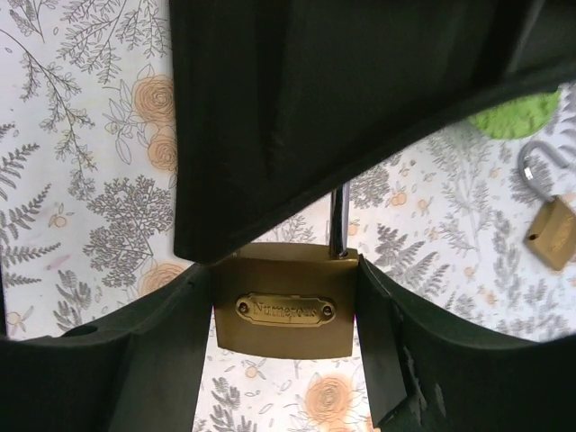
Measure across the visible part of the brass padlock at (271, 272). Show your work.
Physical size: about 5.4 cm
Edges: (211, 272), (355, 272)
Size in pixels = 355 - 211 = 144 px
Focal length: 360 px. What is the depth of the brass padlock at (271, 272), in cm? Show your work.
Depth = focal length * physical size / size in pixels = 360 * 5.4 / 144 = 13.5 cm
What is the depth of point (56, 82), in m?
0.253
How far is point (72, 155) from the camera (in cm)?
25.5
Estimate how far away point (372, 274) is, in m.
0.121
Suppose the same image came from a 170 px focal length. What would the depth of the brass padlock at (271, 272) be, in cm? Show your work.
Depth = focal length * physical size / size in pixels = 170 * 5.4 / 144 = 6.4 cm
